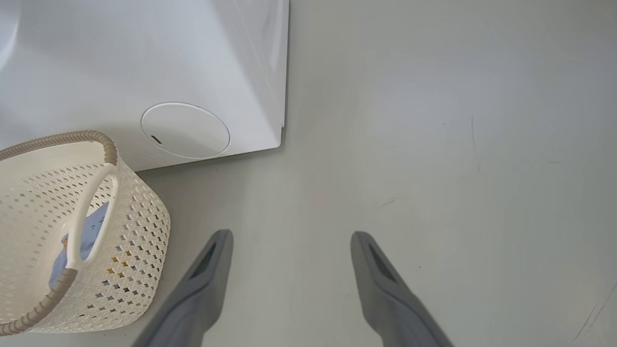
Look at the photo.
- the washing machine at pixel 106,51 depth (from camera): 26.5 centimetres
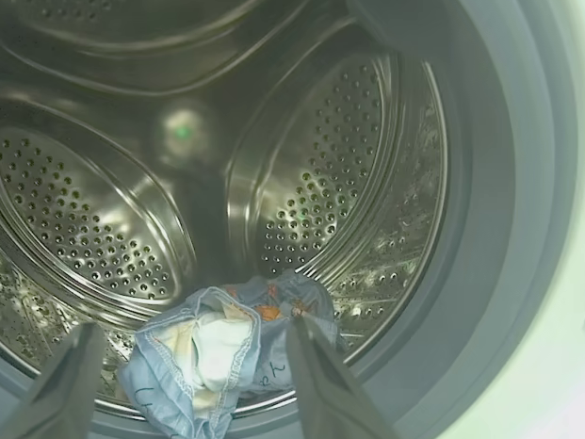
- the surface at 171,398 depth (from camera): 28.1 centimetres
